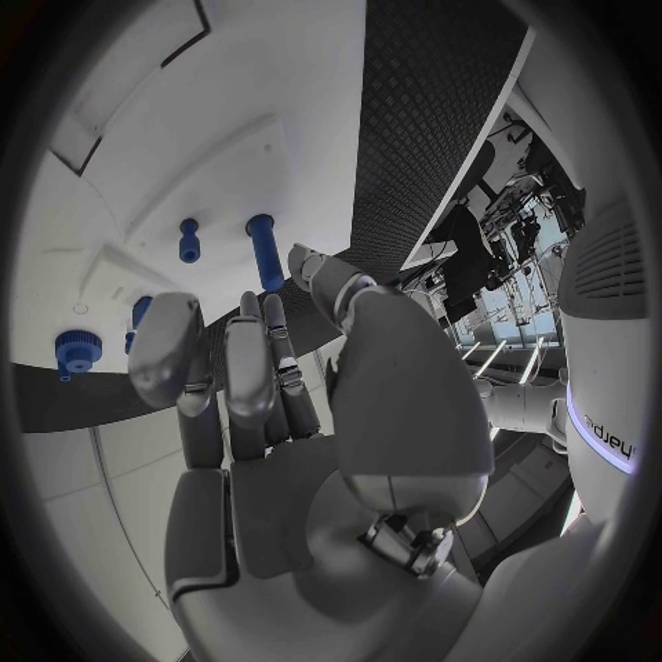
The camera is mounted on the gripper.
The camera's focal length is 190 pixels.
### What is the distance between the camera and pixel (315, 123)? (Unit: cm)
Around 8.4 cm.

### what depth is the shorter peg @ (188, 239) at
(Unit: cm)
Around 8.8 cm.

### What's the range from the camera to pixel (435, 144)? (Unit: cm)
Around 12.5 cm.

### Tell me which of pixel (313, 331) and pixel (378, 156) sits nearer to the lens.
Pixel (378, 156).

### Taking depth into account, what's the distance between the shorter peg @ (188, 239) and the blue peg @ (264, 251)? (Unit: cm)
Around 5.1 cm.

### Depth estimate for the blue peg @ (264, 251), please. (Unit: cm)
Around 11.8 cm.

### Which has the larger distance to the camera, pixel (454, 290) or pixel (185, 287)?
Pixel (454, 290).

